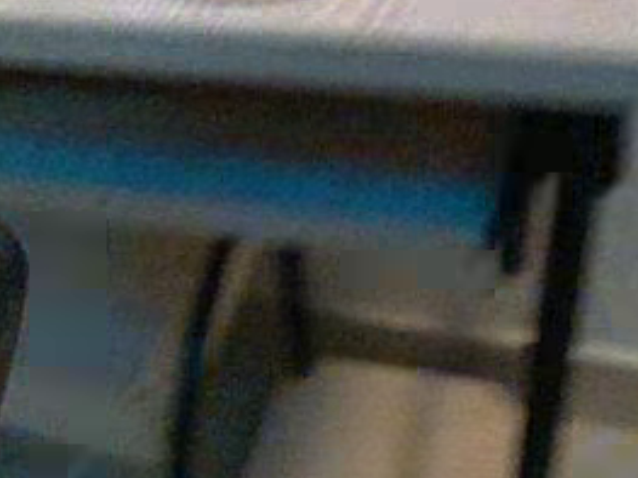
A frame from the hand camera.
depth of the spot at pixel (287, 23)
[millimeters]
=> 221 mm
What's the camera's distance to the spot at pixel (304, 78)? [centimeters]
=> 22.2 cm
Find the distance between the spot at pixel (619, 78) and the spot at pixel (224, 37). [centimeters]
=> 8.6 cm
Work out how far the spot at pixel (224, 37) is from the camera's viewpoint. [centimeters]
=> 21.9 cm
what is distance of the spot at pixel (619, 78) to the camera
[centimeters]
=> 21.1 cm
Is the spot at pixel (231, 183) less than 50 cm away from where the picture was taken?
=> Yes
